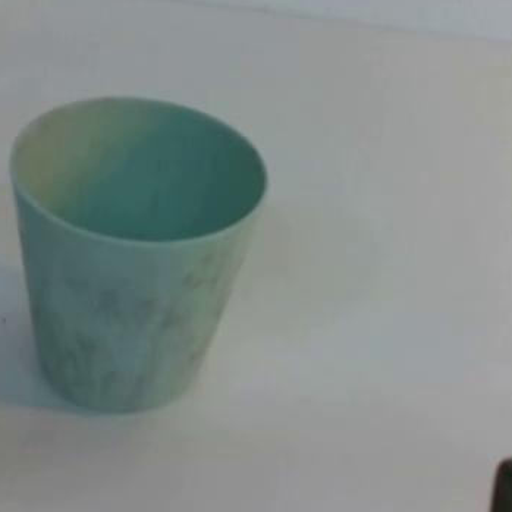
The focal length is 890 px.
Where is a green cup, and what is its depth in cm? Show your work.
Pixel: (138, 191)
Edges: (139, 99), (139, 410)
Apparent span = 410 − 99 = 311 px
True span ≈ 10.7 cm
Depth = focal length × true span ÷ apparent span = 890 × 10.7 ÷ 311 = 30.6 cm
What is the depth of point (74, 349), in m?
0.29
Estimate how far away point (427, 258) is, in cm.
41.3
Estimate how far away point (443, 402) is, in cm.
34.8
